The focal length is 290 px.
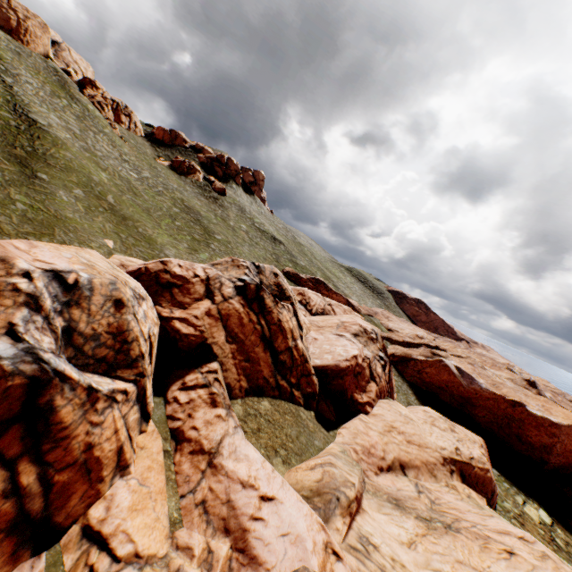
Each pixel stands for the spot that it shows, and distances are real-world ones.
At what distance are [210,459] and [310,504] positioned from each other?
17.7 feet

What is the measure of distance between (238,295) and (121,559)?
14923 millimetres

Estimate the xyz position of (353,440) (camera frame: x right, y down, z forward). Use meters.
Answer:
(5.16, 11.78, 21.86)

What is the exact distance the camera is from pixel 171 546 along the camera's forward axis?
35.3ft

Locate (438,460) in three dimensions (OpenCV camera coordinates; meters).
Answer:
(12.68, 14.54, 23.80)

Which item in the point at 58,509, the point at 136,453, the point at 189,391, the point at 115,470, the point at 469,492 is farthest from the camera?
the point at 469,492

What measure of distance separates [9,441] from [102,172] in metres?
33.6

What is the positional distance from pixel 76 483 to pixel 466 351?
76.6 m

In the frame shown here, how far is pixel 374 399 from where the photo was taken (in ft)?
88.9

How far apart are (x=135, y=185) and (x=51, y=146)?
10556 millimetres

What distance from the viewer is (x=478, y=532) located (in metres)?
16.6

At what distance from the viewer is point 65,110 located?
38938 mm

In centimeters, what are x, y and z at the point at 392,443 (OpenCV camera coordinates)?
(850, 1255, 2275)

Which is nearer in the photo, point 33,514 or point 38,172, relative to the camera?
point 33,514

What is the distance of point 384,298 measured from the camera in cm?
7944

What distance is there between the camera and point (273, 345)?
73.4ft

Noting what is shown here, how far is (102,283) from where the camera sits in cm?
1204

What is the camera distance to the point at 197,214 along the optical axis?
1797 inches

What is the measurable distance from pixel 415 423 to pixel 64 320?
27992 mm

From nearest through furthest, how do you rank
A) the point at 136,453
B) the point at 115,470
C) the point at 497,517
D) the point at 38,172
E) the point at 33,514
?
the point at 33,514
the point at 115,470
the point at 136,453
the point at 497,517
the point at 38,172

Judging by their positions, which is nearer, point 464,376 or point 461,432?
point 461,432

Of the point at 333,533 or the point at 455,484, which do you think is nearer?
the point at 333,533

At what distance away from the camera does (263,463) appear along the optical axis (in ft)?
49.0
